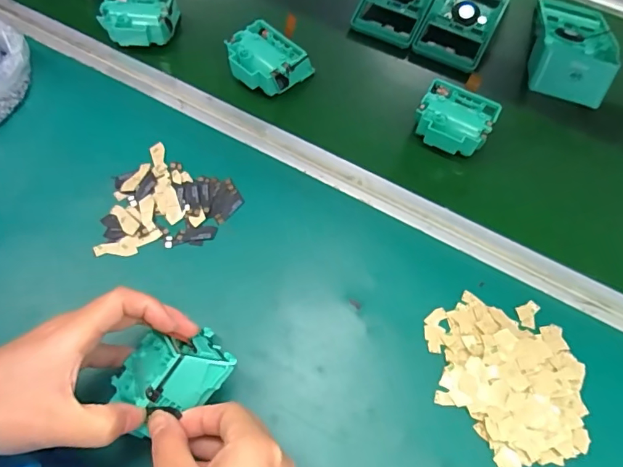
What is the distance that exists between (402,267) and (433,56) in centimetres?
28.7

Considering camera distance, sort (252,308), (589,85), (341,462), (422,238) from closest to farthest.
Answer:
(341,462), (252,308), (422,238), (589,85)

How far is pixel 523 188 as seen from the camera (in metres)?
0.48

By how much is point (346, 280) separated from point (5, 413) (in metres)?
0.26

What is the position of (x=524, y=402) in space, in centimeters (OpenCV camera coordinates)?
(16.5, 13.1, 37.1)

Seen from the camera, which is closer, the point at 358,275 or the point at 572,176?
the point at 358,275

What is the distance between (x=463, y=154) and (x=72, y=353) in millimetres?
395

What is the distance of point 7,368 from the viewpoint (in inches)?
10.31

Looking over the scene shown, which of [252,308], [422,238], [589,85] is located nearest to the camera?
[252,308]

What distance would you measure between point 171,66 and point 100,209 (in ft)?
0.69

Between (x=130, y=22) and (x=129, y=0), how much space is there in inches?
1.22

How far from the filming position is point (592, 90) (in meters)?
0.51

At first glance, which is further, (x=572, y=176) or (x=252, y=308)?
(x=572, y=176)

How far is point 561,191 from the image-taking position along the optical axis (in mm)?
482

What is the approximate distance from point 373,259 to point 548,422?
18.4 centimetres

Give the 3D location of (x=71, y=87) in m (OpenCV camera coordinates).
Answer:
(-0.260, -0.158, 0.490)

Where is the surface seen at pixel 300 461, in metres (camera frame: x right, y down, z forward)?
(-0.009, 0.168, 0.348)

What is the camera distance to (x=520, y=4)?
0.62 meters

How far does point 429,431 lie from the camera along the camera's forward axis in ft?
1.20

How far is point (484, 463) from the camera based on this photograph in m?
0.36

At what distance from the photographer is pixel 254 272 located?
16.20 inches

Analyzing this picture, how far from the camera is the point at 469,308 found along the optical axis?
411mm
